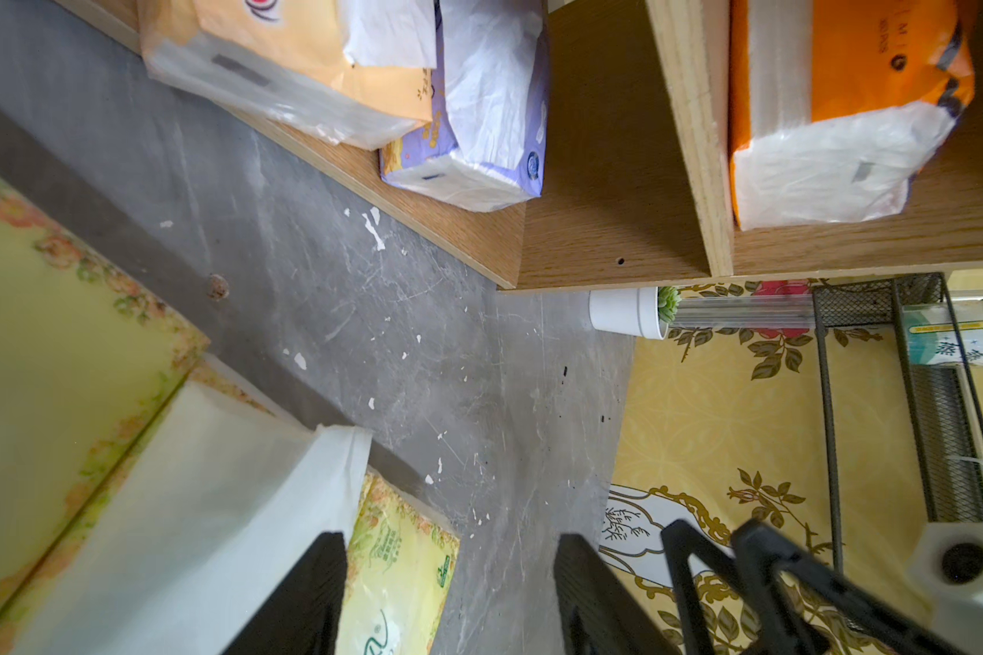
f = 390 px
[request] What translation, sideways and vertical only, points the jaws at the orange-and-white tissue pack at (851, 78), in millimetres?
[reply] right: 164; up: 105
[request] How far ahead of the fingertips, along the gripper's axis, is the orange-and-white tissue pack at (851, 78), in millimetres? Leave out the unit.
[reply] 120
